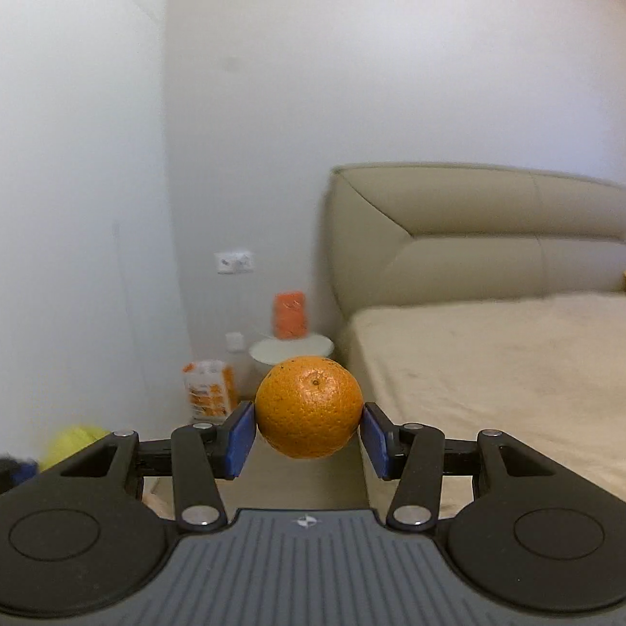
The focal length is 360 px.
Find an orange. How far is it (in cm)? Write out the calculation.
Location: (307, 407)
Edges: (303, 356), (315, 458)
Apparent span = sqrt((315 - 303)**2 + (458 - 356)**2) = 103 px
True span ~ 3.9 cm
Depth = focal length * true span / apparent span = 360 * 3.9 / 103 = 13.6 cm
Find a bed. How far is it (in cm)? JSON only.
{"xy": [543, 385], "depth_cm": 69.2}
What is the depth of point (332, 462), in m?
1.353
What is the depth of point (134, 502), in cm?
5.5
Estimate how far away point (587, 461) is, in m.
0.436
